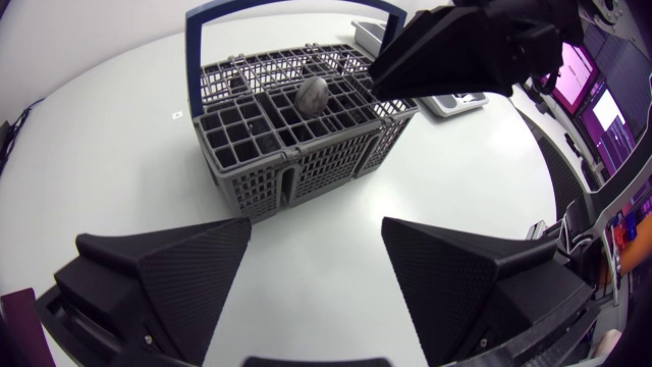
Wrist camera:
* **nearer item, the spot at pixel x=341, y=203 vs the spot at pixel x=272, y=114:** spot at pixel x=272, y=114
* **lens-to-basket near x=290, y=138 distance (cm):** 18.6
* **the spot at pixel x=486, y=79 z distance from camera (cm):** 9.9
* **closest between the spot at pixel x=373, y=308 and the spot at pixel x=169, y=124:** spot at pixel x=373, y=308
* **the spot at pixel x=216, y=349 camera depth (cm):** 16.4
* **Euclidean the basket near x=290, y=138–the spot at pixel x=486, y=79 (cm):** 14.9
